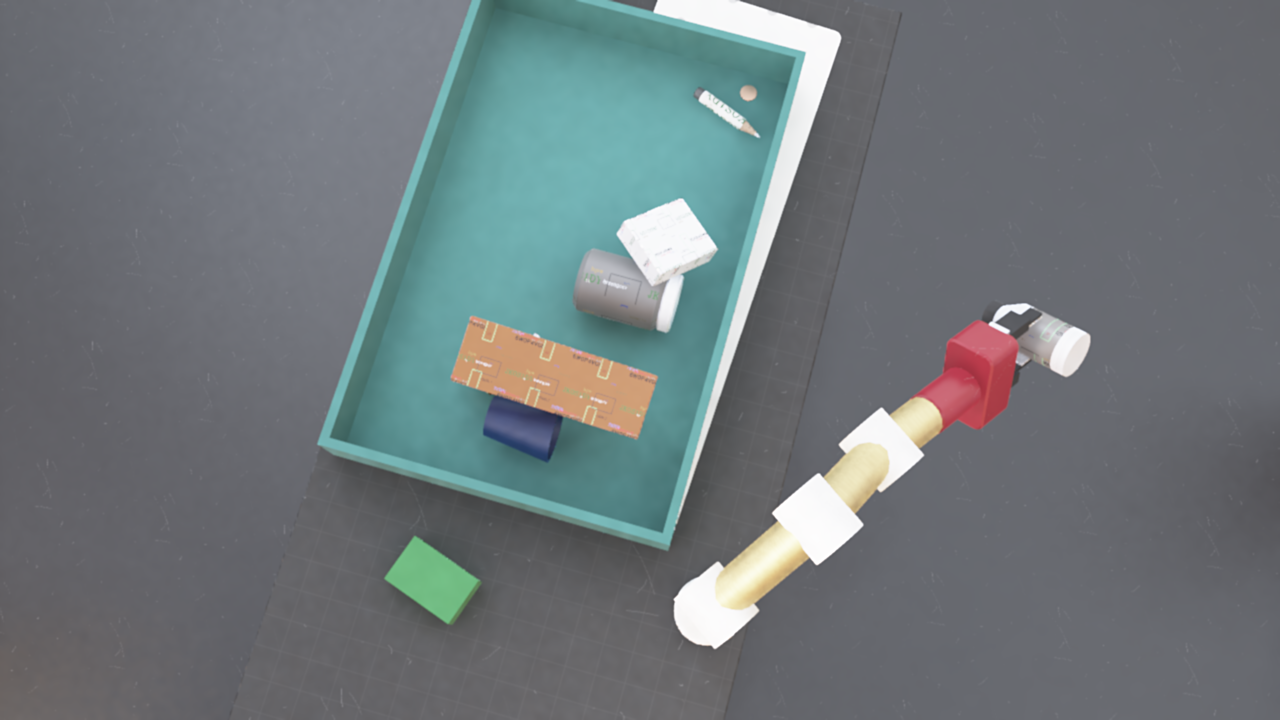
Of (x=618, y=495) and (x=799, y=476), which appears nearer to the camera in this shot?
(x=618, y=495)

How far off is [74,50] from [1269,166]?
7.009ft

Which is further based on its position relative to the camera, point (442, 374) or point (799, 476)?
point (799, 476)

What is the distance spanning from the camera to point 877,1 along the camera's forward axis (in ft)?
7.48

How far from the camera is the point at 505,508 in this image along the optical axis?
1.43m

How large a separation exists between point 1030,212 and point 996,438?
40.7cm

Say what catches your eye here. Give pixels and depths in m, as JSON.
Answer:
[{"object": "box", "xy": [666, 241], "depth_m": 1.406}]

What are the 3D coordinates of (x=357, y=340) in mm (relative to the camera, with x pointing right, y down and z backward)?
(-315, -22, -1400)

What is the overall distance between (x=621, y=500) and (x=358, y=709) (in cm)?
36.9

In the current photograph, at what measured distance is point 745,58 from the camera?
1515 millimetres

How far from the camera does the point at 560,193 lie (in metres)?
1.51

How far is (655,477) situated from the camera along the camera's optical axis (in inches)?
56.54

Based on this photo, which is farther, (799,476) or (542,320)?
(799,476)

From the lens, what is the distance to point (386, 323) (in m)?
1.48

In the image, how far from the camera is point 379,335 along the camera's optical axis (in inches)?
57.48

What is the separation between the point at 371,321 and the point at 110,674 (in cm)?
97.9

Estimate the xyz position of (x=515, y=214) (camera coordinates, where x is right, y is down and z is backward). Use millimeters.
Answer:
(-150, -175, -1509)

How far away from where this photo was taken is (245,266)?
2.17 m
